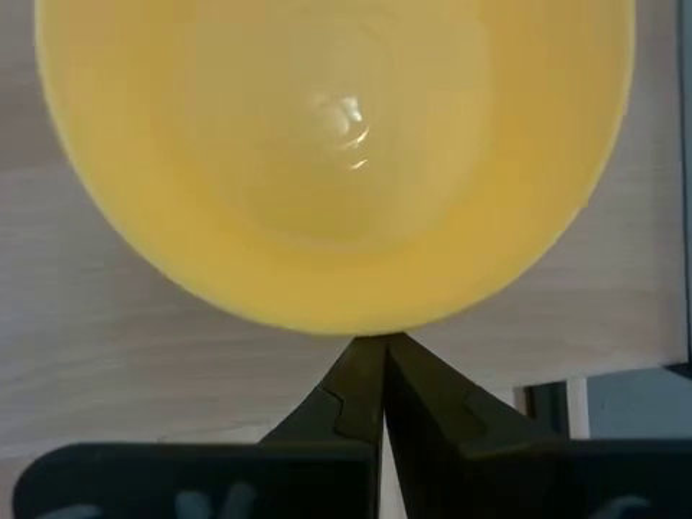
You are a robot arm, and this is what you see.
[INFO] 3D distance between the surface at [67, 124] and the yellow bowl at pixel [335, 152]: 7 cm
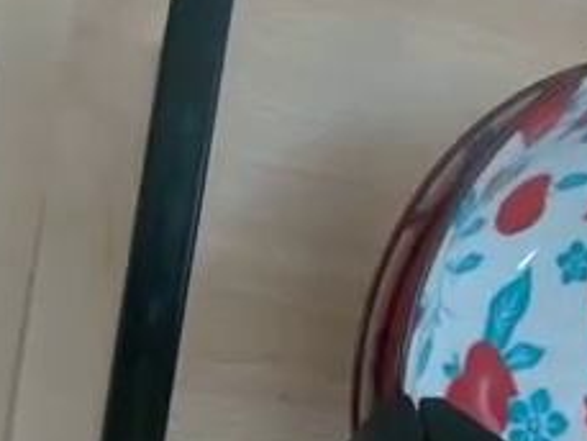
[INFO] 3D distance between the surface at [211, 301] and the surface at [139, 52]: 17 cm
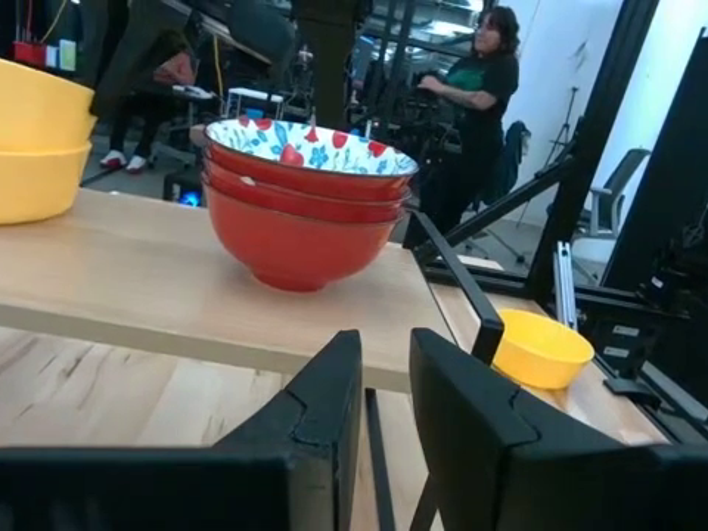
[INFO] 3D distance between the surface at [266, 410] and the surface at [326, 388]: 1 cm
